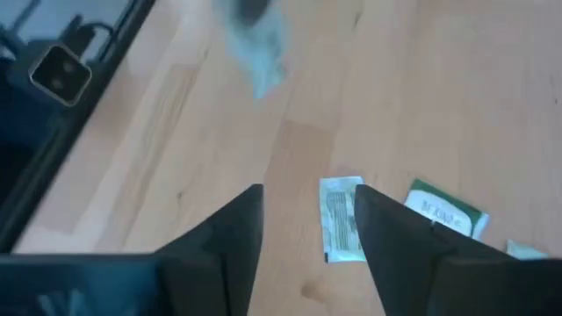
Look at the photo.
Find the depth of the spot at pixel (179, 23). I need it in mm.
311 millimetres
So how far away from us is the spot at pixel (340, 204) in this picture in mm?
211 millimetres
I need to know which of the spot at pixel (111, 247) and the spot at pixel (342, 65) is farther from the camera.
The spot at pixel (342, 65)
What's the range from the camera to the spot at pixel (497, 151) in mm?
213 millimetres
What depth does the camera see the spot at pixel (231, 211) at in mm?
80 millimetres
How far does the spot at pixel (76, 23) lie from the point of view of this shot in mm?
269 millimetres
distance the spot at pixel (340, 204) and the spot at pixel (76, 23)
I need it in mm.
293 millimetres
